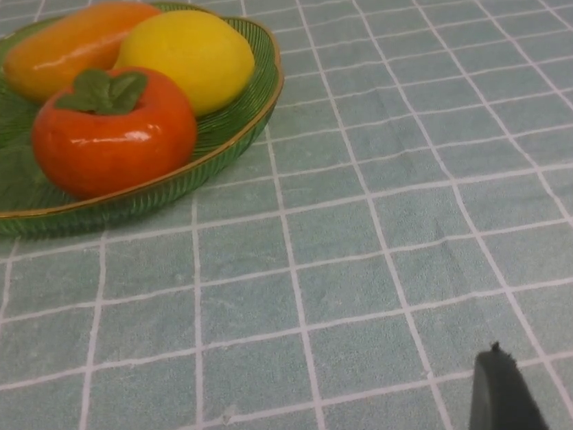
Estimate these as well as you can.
Image question: is the lemon up or down from the persimmon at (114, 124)? up
Does the persimmon have a width larger than 0.2m? no
Tell me: right or left, which way does the persimmon have to move to be centred across the width of the photo? right
